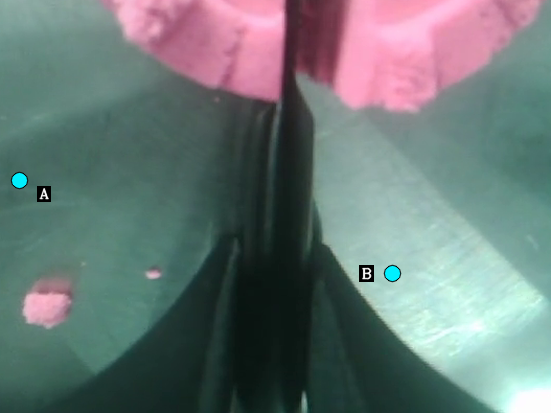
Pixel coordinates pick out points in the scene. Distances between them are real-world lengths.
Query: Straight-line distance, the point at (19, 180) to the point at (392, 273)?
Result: Roughly 8.3 cm in a straight line.
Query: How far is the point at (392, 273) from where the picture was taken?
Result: Close to 12.2 cm.
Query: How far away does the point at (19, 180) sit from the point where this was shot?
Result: The depth is 10.3 cm.
